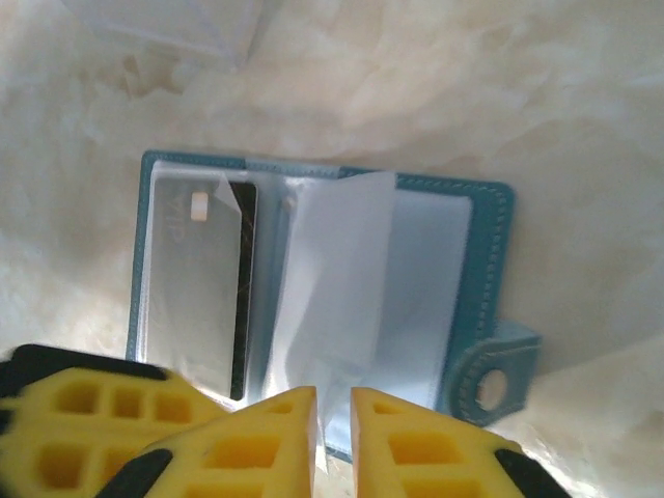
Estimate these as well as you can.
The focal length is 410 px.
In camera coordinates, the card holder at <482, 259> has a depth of 12.7 cm.
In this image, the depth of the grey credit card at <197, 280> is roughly 16.8 cm.
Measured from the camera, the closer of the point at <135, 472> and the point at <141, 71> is the point at <135, 472>.
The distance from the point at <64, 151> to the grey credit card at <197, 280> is 12.8 cm.
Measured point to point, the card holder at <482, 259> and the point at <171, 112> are 15.1 cm apart.
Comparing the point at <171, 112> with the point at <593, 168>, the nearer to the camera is the point at <593, 168>.
